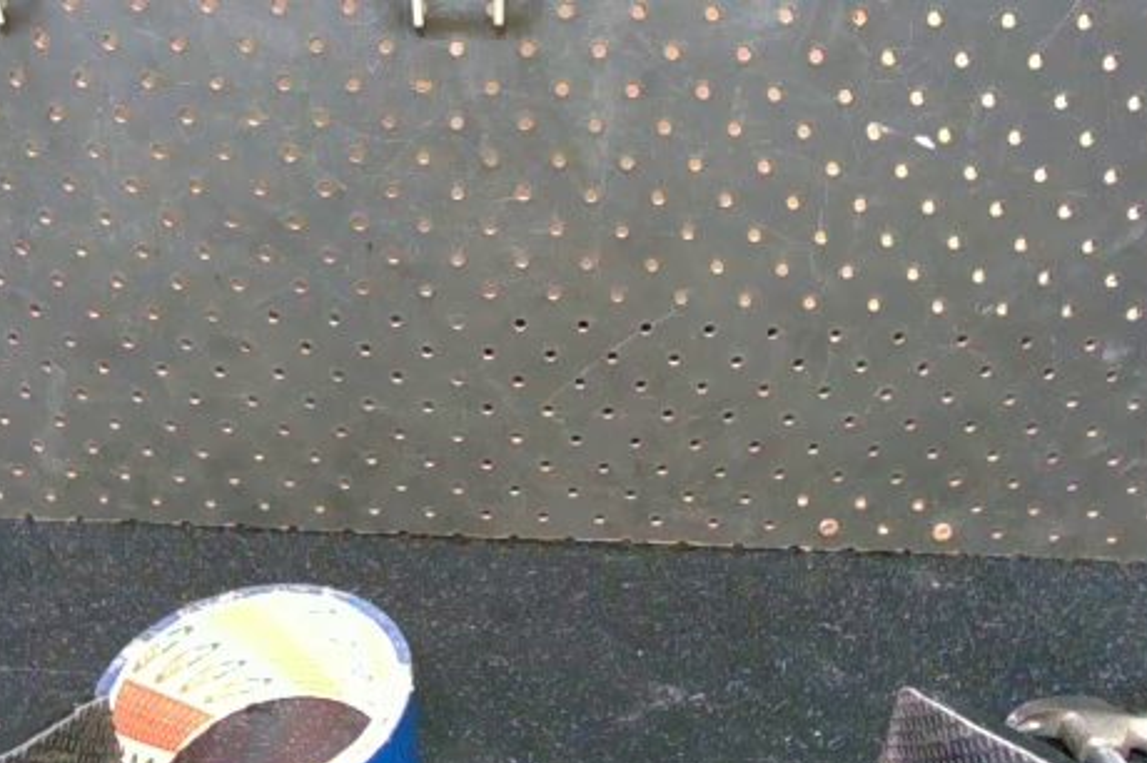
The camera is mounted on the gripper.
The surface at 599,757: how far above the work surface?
approx. 0mm
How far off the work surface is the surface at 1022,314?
approx. 114mm
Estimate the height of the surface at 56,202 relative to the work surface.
approx. 147mm
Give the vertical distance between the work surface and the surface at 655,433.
approx. 56mm
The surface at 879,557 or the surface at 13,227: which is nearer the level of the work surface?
the surface at 879,557
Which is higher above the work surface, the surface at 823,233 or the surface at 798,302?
the surface at 823,233
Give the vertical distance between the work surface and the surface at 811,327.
approx. 106mm
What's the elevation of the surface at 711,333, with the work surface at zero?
approx. 101mm
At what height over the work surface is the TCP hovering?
approx. 155mm
